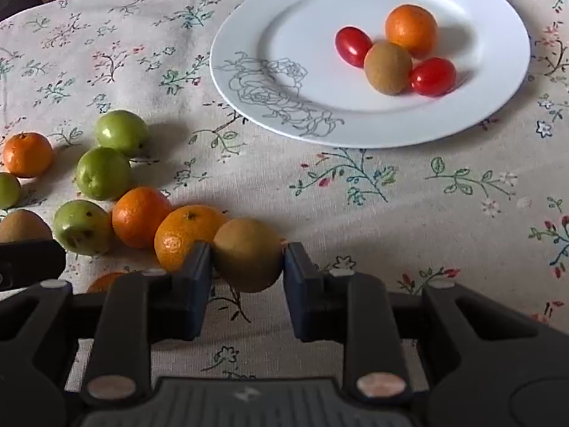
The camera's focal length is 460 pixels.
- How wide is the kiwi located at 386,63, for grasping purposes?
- 2.6 centimeters
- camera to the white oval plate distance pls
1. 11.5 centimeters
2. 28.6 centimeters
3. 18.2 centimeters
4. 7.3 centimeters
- 2
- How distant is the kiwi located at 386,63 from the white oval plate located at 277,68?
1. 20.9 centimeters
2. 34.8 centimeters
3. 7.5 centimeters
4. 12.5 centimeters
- 3
